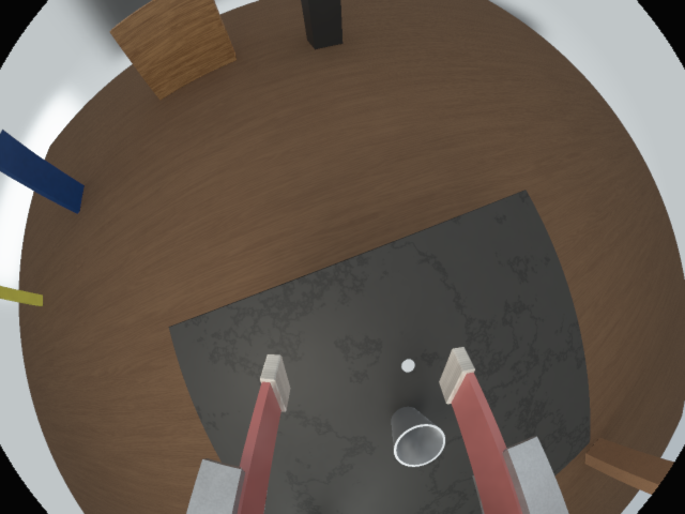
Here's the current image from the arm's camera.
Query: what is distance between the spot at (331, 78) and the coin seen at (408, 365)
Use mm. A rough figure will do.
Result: 1706 mm.
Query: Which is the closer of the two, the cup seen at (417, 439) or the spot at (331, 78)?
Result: The cup seen at (417, 439).
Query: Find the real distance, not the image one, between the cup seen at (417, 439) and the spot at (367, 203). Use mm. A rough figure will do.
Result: 971 mm.
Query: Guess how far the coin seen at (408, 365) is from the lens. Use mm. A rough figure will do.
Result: 345 mm.
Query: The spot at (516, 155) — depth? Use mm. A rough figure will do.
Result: 1161 mm.
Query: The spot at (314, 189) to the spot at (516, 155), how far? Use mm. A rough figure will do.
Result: 1268 mm.
